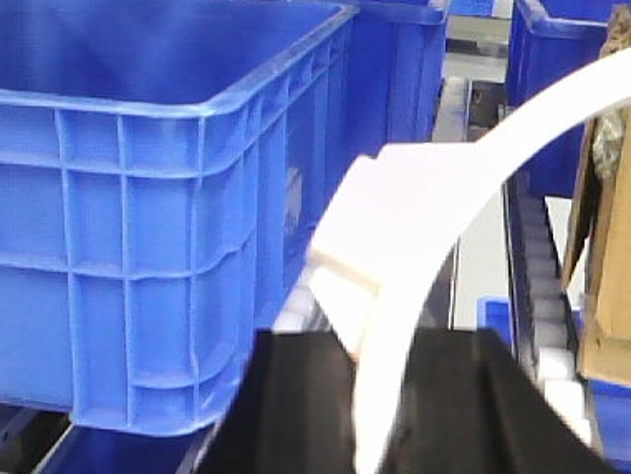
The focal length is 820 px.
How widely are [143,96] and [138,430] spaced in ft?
1.388

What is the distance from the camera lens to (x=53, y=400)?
442 millimetres

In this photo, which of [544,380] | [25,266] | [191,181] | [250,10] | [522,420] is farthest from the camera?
[250,10]

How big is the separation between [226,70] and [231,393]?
376 mm

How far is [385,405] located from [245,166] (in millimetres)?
340

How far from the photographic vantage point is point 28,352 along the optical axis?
431mm

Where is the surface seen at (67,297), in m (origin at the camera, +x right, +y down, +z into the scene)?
(-0.120, 0.028, 0.412)

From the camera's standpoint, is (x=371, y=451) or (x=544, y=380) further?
(x=544, y=380)

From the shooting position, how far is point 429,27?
0.744m

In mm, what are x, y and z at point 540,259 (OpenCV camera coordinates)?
(185, 18, 666)

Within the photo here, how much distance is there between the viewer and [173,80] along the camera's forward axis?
2.513 ft

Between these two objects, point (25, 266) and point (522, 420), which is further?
point (25, 266)

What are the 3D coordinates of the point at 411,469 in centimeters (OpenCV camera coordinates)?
(1.0, 2.4, 8.7)

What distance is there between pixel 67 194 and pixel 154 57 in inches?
16.20

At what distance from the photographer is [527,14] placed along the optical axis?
78.1cm

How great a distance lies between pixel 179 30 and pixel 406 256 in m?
0.684

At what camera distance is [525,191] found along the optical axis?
803 millimetres

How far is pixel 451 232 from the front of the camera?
0.357 ft

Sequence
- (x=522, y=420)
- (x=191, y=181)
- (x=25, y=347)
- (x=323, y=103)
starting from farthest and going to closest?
(x=323, y=103) → (x=25, y=347) → (x=191, y=181) → (x=522, y=420)

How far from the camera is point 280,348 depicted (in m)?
0.107

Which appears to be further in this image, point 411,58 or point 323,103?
point 411,58

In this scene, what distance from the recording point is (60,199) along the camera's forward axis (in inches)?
15.28

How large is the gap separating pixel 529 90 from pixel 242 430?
0.726m
